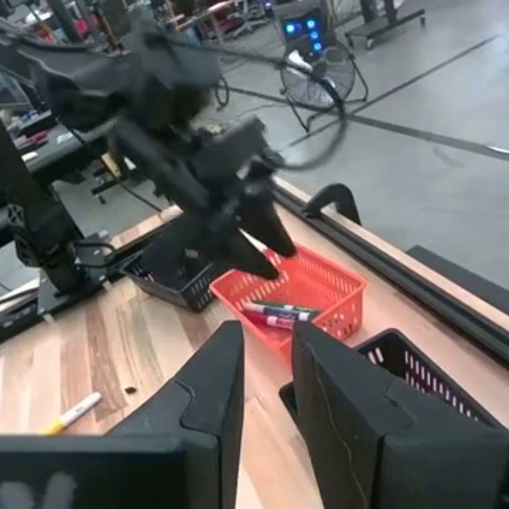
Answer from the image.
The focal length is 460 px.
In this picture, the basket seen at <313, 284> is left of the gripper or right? right
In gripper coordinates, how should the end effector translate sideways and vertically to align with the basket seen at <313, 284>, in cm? right: 9.5 / down: 16.2
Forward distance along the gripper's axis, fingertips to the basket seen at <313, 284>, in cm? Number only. 39.2
